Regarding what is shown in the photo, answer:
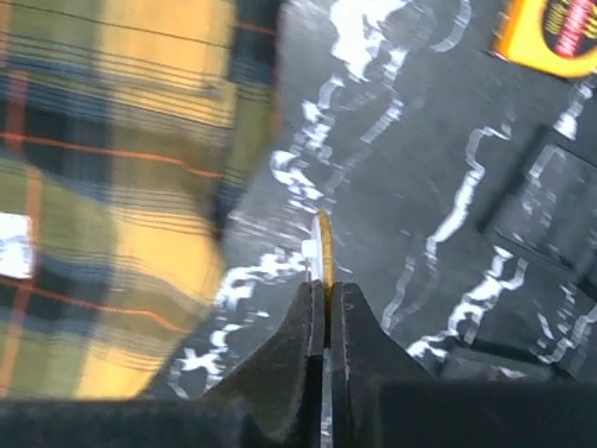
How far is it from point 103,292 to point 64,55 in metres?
0.121

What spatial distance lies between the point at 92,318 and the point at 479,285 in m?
0.214

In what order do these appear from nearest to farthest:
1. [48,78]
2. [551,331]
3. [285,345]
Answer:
[285,345]
[48,78]
[551,331]

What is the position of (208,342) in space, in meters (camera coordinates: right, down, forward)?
(-0.050, 0.066, 0.345)

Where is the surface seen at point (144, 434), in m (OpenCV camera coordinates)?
(-0.008, 0.011, 0.034)

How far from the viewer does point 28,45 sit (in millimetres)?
252

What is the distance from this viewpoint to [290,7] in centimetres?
28.6

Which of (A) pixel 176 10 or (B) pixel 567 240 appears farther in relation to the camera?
(B) pixel 567 240

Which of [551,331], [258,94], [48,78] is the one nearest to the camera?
[48,78]

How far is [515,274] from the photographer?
345mm

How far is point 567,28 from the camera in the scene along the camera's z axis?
279 millimetres

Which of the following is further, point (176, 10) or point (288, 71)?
point (288, 71)

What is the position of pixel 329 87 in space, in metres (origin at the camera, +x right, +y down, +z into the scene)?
(0.016, -0.068, 0.301)

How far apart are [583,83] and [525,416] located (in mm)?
322

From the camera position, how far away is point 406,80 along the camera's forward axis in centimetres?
30.3

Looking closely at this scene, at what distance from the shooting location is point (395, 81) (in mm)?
302

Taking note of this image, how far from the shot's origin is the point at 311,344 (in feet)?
0.331

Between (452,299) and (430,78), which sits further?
(452,299)

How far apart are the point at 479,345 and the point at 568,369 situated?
0.215 feet

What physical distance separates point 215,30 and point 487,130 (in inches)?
5.84

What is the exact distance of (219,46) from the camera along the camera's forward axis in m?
0.284

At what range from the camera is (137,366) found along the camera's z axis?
33.3cm

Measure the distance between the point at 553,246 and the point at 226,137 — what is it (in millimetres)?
192
